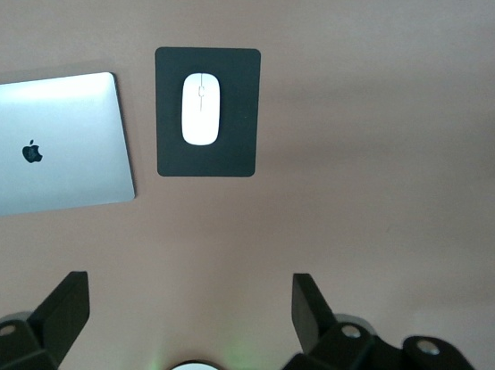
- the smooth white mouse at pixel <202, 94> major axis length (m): 0.112
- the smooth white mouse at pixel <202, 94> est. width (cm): 5.7
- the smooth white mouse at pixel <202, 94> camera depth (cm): 53.5
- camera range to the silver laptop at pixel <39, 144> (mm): 554
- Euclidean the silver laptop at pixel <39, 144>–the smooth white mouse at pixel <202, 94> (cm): 27.4
